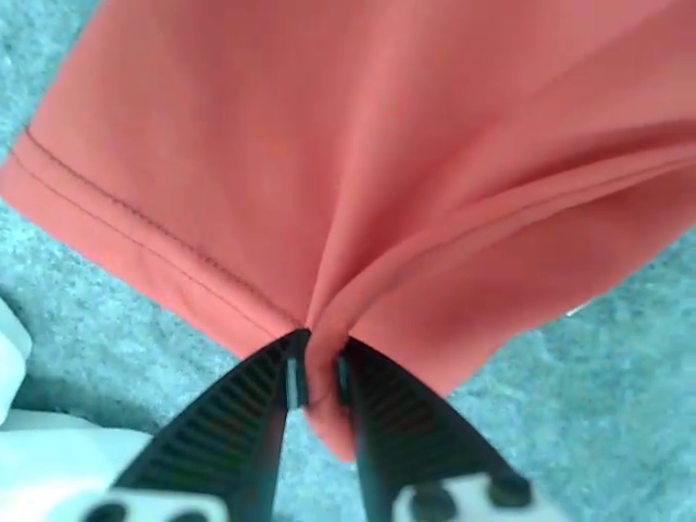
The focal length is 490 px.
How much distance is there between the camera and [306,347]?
12.6 cm

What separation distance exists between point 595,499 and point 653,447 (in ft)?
0.12

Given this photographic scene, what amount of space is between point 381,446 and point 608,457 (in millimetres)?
162

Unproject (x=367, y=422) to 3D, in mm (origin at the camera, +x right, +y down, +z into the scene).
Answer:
(6, 32, 96)

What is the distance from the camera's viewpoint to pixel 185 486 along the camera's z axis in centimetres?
8.1

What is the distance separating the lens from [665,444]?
0.20 meters

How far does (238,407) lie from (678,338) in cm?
15.8

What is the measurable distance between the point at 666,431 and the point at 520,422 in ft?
0.20

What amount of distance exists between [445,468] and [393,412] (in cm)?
1.7

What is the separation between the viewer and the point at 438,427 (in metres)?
0.09

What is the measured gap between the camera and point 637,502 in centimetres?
22.3

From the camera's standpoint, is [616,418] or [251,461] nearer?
[251,461]

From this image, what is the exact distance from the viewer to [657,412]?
193mm

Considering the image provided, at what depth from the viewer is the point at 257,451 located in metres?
0.09

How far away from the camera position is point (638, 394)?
0.19 m

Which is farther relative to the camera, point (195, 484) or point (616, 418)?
point (616, 418)

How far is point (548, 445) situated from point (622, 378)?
0.04 m

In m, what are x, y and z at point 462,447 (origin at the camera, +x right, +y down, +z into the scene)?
(0.022, 0.033, 0.087)

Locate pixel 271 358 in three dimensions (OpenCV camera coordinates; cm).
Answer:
(-1.6, 2.4, 11.6)

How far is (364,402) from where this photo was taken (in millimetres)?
102
